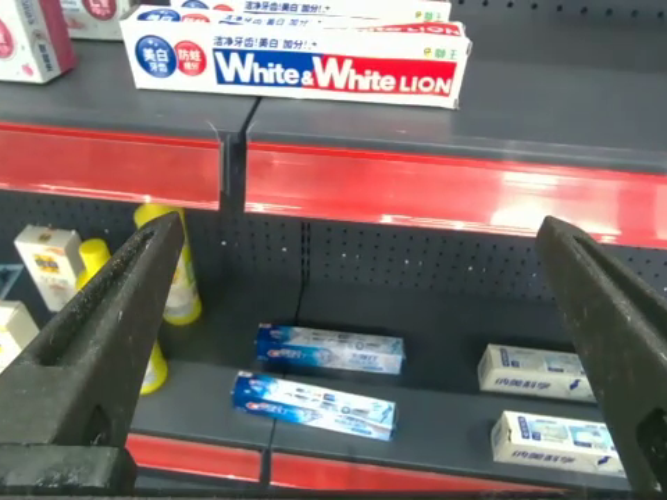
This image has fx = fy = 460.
Which one is deeper in the image, the point at 613,327 or the point at 510,172? Format: JSON
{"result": "point at 510,172"}
how far is it the point at 510,172 to the white-and-red box at 296,63
Use mm. Format: JSON
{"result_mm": 145}
Please report the distance between the lens and the white-and-red box at 296,63. Use mm. Format: JSON
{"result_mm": 284}
Is it the case that the point at 378,364 is closer to the camera than the point at 132,21? Format: JSON
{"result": false}
Using depth, how far is the point at 132,21 from the point at 378,364 in mm? Format: JSON
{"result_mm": 492}
How far does the camera sit from the point at 306,310 in mm? Format: JSON
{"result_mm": 701}
